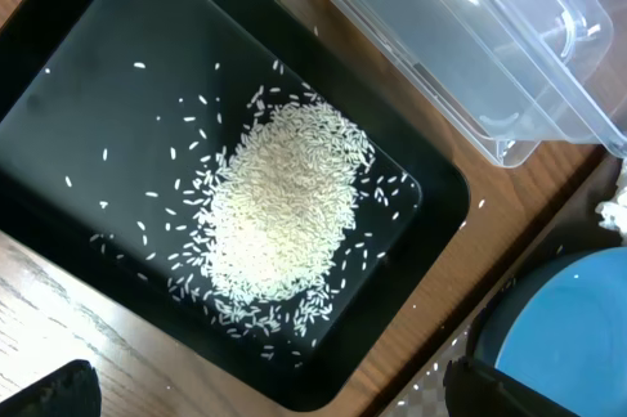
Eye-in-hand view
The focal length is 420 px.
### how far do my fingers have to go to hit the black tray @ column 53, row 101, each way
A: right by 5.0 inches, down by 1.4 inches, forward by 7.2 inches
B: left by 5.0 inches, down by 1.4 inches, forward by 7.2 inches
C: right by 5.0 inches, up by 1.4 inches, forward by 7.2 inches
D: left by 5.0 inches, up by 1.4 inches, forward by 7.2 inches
D

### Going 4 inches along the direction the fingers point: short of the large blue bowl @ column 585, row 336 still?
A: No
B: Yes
B

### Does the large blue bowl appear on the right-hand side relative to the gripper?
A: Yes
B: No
A

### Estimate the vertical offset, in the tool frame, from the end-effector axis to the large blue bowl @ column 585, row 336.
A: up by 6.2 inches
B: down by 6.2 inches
B

